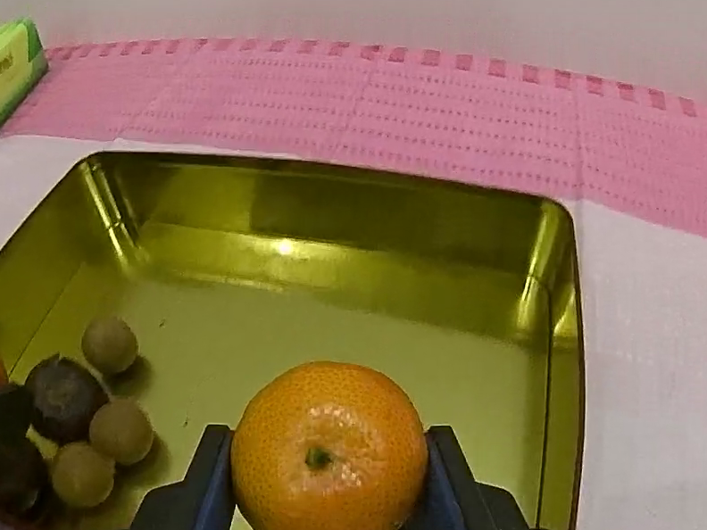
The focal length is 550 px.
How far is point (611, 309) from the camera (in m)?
0.23
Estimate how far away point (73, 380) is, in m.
0.20
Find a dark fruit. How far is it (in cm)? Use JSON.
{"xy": [64, 388], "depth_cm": 20.0}
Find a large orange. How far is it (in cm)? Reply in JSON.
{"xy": [328, 444], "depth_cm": 9.9}
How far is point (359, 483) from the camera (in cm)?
9.7
